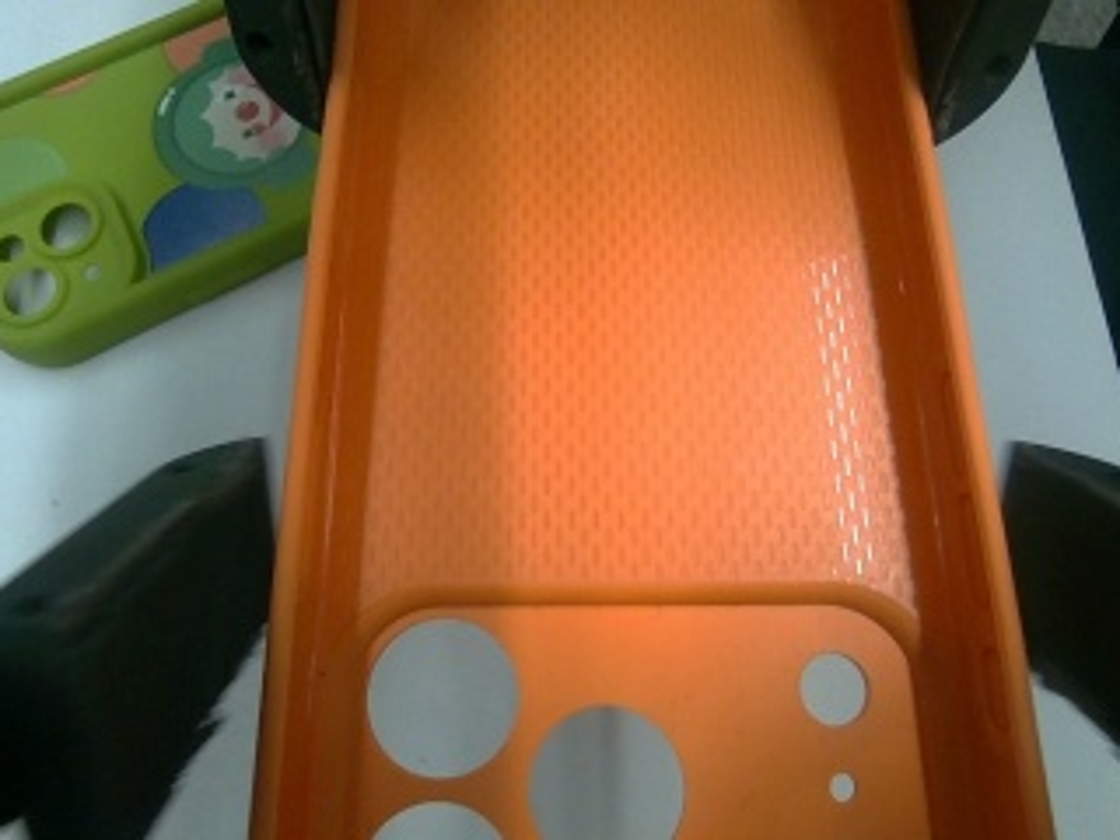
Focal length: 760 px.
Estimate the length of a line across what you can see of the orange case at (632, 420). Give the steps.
Actual size ~ 7.4 cm
Opposite edges: (295, 420), (981, 420)
Apparent size = 981 - 295 = 686 px
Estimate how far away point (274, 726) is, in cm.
7.2
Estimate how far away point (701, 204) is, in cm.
10.5
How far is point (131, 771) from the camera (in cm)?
6.2
